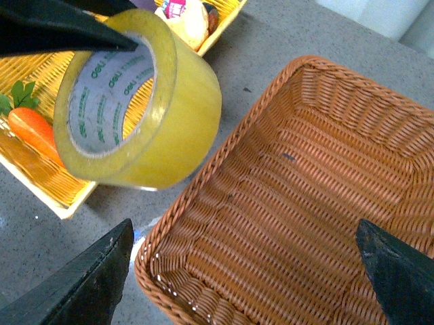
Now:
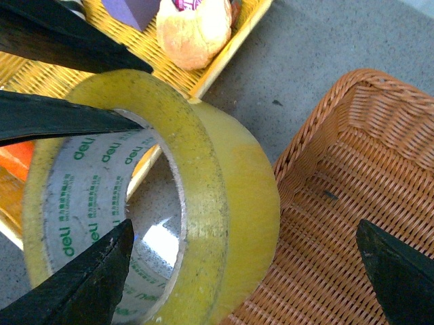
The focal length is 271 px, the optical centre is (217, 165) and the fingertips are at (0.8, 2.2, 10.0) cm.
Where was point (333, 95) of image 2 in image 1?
[284, 75]
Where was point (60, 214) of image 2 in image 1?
[79, 112]
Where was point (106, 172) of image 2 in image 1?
[111, 96]
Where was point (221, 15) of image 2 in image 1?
[199, 20]
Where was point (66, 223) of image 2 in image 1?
[82, 119]
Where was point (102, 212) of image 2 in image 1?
[106, 123]
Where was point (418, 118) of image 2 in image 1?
[351, 91]
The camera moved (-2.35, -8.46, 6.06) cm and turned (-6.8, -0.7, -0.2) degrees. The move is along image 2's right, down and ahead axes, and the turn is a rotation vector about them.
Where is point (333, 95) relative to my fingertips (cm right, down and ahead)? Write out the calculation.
Match in image 1: (284, 75)
Lens distortion: small
Corrected for the turn = (284, 75) rotated by (6.8, 0.7, 0.2) degrees = (291, 38)
Parallax in y = 38 - 95 = -57 px
Pixels from centre = 38 - 165 = -127 px
Depth = (focal length * move down - pixels from centre * move ahead) / parallax = (271 * (-8.46) - (-127) * 6.06) / (-57) = (-2292.66 - (-769.62)) / (-57) = -1523.04 / (-57) = 26.7 cm
Right of the camera = (x - centre x) * depth / focal length = (333 - 217) * 26.7 / 271 = 11.4 cm
Down from the camera = (y - centre y) * depth / focal length = (95 - 165) * 26.7 / 271 = -6.9 cm
Offset = (right, down, depth) - fingertips = (11.4, -6.9, 26.7) - (0.8, 2.2, 10.0) = (10.6, -9.1, 16.7) cm
Between the fingers? no
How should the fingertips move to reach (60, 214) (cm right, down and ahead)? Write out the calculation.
Match in image 1: (79, 112)
Lens distortion: small
Corrected for the turn = (79, 112) rotated by (6.8, 0.7, 0.2) degrees = (79, 78)
Parallax in y = 78 - 214 = -136 px
Pixels from centre = 78 - 165 = -87 px
Depth = (focal length * move down - pixels from centre * move ahead) / parallax = (271 * (-8.46) - (-87) * 6.06) / (-136) = (-2292.66 - (-527.22)) / (-136) = -1765.44 / (-136) = 13.0 cm
Right of the camera = (x - centre x) * depth / focal length = (60 - 217) * 13.0 / 271 = -7.5 cm
Down from the camera = (y - centre y) * depth / focal length = (214 - 165) * 13.0 / 271 = 2.4 cm
Offset = (right, down, depth) - fingertips = (-7.5, 2.4, 13.0) - (0.8, 2.2, 10.0) = (-8.3, 0.2, 3.0) cm
Between the fingers? no
